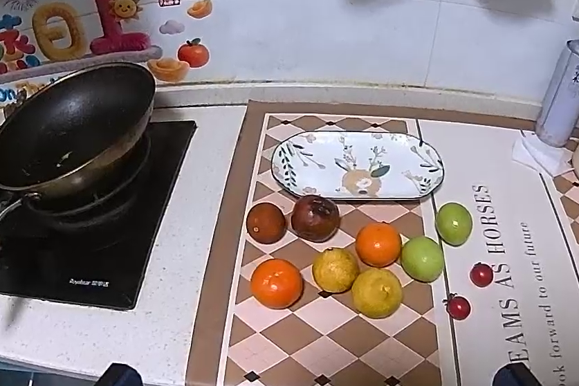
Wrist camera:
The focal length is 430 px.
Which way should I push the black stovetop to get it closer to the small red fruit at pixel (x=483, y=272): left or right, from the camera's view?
right
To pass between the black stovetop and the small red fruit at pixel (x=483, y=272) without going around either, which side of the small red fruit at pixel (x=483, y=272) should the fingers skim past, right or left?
left
